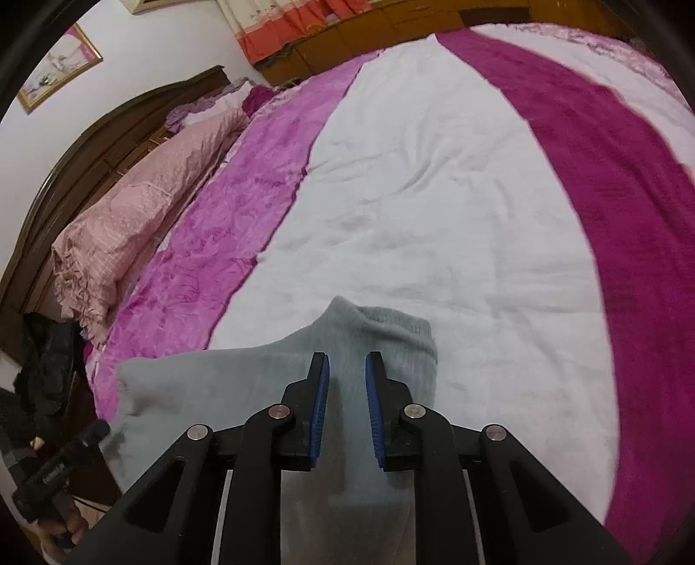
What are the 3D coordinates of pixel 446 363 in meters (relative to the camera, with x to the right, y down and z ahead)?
(0.048, 0.034, 0.121)

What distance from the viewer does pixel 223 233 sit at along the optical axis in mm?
360

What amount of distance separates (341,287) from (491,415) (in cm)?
12.3

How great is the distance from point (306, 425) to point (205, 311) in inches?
8.95

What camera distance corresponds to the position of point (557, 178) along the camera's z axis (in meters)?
0.136

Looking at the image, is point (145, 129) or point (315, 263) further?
point (145, 129)

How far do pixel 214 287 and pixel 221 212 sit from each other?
20.5 centimetres

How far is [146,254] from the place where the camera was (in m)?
0.511

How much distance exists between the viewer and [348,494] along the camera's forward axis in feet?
0.305

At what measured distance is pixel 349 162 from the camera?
288 millimetres

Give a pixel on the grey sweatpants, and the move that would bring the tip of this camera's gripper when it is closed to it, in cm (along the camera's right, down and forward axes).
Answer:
(243,391), offset (-6.6, 2.5, 2.1)

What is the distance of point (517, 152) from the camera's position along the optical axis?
0.167 metres

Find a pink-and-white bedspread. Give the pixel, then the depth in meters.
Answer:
(435,209), 0.181 meters

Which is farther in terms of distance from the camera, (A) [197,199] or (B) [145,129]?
(B) [145,129]

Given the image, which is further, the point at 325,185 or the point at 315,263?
the point at 325,185

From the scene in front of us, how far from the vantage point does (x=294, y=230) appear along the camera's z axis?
260 mm

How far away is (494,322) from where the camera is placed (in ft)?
0.392

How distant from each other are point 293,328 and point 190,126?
98.5cm

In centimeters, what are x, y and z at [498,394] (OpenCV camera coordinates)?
(6.8, 4.6, 10.1)
